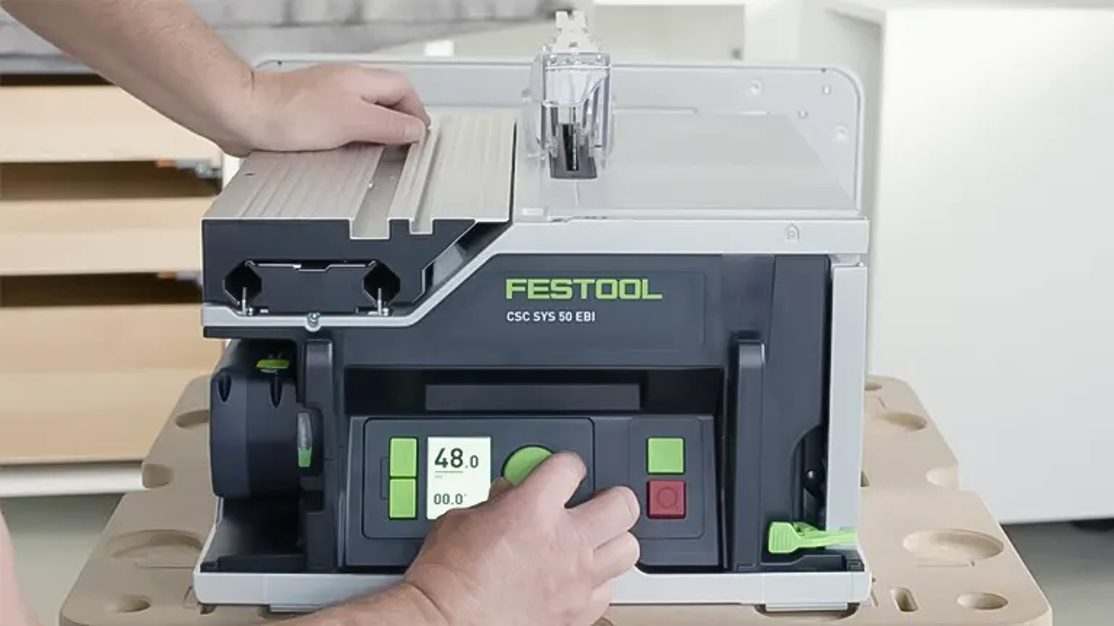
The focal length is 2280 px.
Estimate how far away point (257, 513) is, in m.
1.437
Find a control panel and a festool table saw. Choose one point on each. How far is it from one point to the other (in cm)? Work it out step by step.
Control panel: pixel (514, 449), depth ≈ 137.3 cm
Festool table saw: pixel (549, 329), depth ≈ 134.4 cm
Difference in the image plane ≈ 7.6 cm
Depth difference = 137.3 − 134.4 = 2.9 cm
Distance = √(difference in the image plane² + depth difference²) = √(7.6² + 2.9²) = 8.1 cm
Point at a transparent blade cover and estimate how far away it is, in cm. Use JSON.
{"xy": [570, 102], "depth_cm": 152.3}
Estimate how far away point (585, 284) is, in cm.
133.9
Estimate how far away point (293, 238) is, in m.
1.315
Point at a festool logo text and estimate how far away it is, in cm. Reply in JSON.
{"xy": [580, 289], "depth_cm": 134.0}
